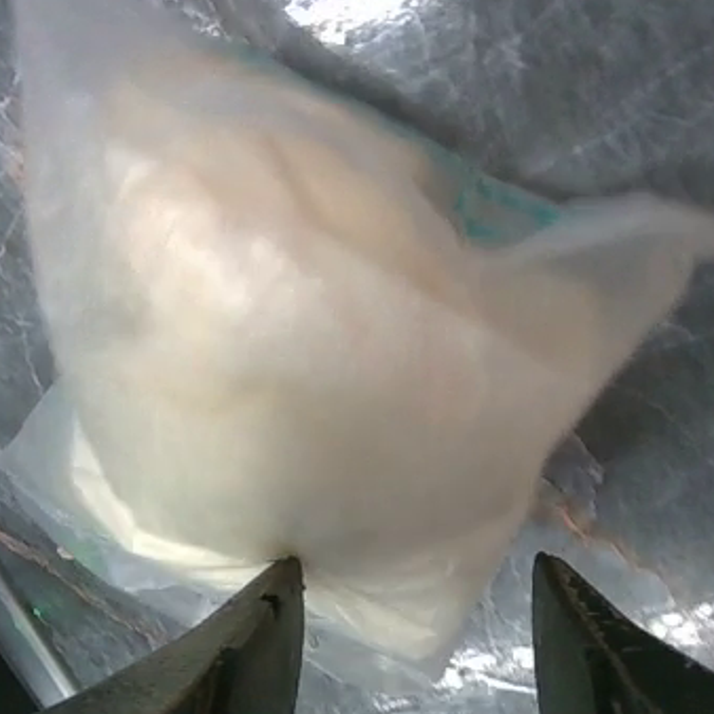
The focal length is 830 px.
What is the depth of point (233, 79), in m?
0.125
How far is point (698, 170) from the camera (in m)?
0.126
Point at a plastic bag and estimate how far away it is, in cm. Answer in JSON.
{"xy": [330, 339], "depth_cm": 12.4}
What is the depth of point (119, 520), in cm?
15.1
